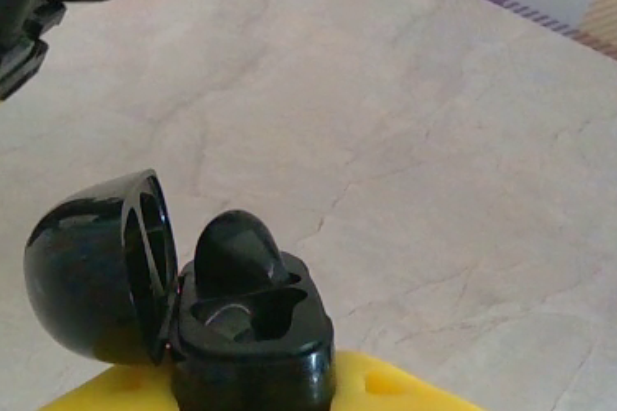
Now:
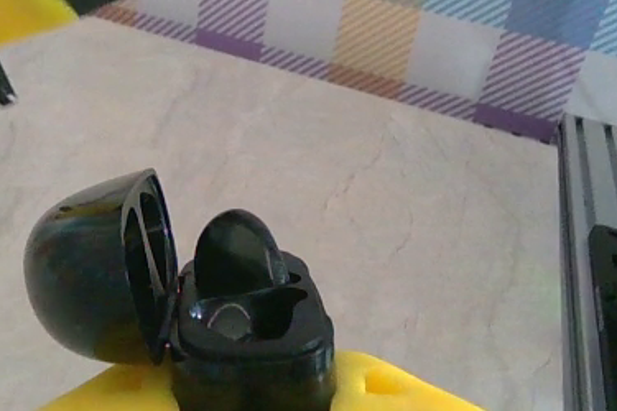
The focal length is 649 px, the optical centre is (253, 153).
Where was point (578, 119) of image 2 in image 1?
out of view
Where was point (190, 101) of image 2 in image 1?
[430, 20]
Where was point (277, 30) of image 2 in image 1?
out of view
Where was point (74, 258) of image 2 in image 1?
on the gripper
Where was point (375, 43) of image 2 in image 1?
out of view
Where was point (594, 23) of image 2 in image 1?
out of view
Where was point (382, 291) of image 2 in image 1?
[607, 221]
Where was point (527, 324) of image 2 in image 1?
out of view
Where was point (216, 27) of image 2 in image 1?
out of view
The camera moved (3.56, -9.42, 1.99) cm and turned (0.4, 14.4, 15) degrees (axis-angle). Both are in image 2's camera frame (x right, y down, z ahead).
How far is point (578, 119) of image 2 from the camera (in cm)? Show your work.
In image 1: out of view, so can't triangulate
Depth by eye ≈ 69.7 cm
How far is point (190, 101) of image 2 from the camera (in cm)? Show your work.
In image 1: (430, 20)
Lens distortion: small
Corrected for the turn = (430, 20) rotated by (-0.4, -14.4, -15) degrees = (226, 9)
Disparity in y = 9 - 101 = -92 px
Pixels from centre = 9 - 153 = -144 px
Depth = (focal length × move down - pixels from centre × move ahead) / disparity = (649 × (-9.42) - (-144) × 1.99) / (-92) = (-6113.58 - (-286.56)) / (-92) = -5827.02 / (-92) = 63.3 cm
